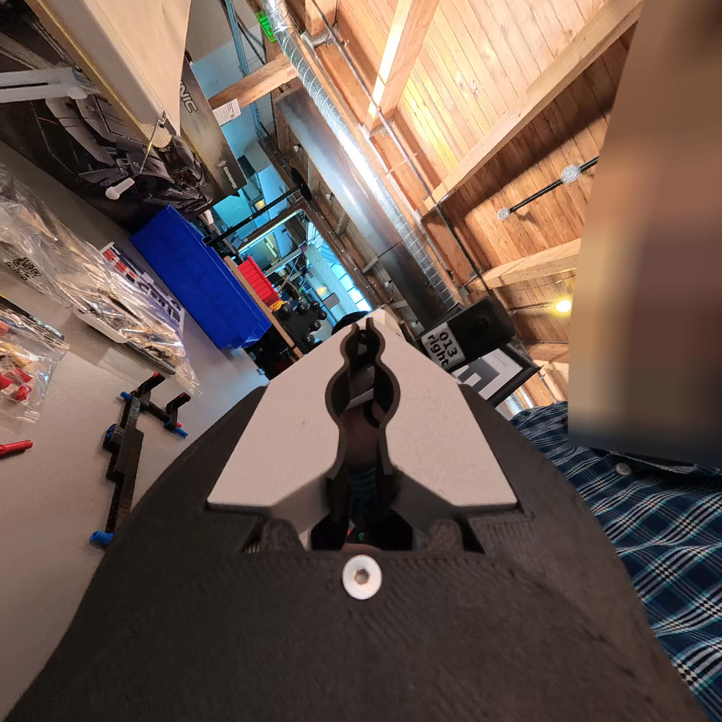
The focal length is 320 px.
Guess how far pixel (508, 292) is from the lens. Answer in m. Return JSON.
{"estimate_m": 4.206}

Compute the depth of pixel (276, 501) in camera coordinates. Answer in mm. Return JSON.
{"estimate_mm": 64}

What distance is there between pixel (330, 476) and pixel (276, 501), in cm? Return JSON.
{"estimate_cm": 1.2}

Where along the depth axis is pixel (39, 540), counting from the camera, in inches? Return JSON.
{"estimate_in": 6.1}

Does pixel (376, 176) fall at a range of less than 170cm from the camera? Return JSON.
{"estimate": false}

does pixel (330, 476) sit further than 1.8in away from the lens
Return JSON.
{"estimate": true}

